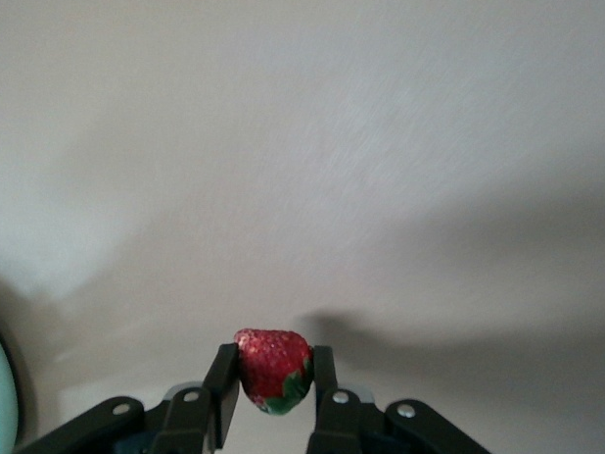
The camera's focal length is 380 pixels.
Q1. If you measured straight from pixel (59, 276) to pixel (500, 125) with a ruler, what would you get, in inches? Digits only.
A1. 12.2

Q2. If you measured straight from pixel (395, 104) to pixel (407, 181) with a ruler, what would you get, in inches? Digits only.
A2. 1.3

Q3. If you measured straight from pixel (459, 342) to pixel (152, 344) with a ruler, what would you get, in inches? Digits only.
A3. 7.6

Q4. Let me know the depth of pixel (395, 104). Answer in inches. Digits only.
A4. 6.5

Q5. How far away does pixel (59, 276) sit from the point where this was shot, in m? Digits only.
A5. 0.288

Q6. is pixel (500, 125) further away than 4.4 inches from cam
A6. Yep.

